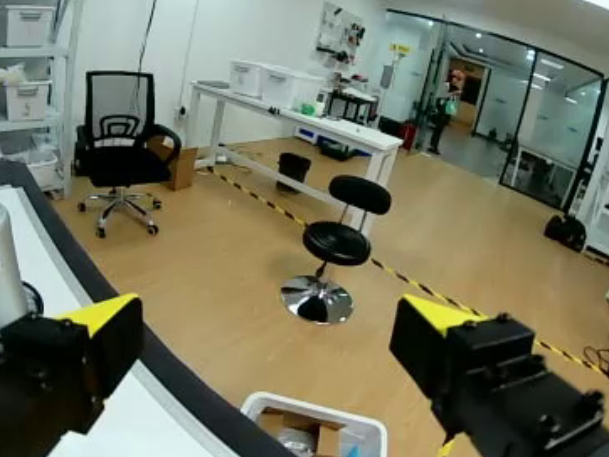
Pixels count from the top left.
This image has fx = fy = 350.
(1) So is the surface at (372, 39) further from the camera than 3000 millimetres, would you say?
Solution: Yes.
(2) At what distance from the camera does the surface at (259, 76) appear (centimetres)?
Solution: 214.8 centimetres.
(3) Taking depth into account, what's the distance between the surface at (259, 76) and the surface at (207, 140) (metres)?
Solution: 1.281 metres.
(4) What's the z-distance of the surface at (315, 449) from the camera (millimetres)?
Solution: 802 millimetres.
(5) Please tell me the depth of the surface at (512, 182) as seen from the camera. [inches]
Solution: 206.3 inches.
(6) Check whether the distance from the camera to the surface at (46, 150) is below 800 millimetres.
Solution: No.
